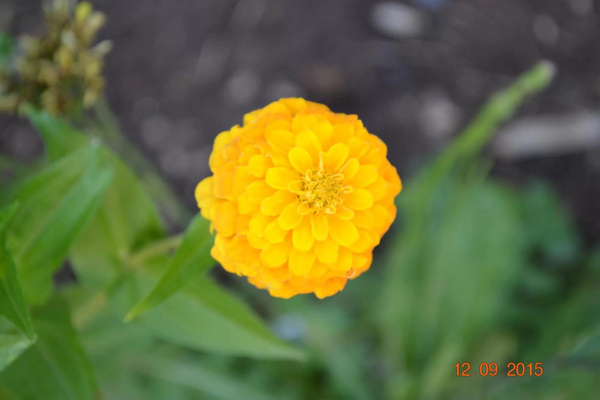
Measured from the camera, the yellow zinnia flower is 21 cm away.
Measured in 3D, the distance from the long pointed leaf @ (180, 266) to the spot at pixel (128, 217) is 7 cm.
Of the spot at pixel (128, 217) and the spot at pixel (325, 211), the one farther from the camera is the spot at pixel (128, 217).
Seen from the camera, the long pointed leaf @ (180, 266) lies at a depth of 22 cm.
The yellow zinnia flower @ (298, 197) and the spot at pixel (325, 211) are 1 cm apart.
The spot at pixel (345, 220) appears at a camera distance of 21 cm.
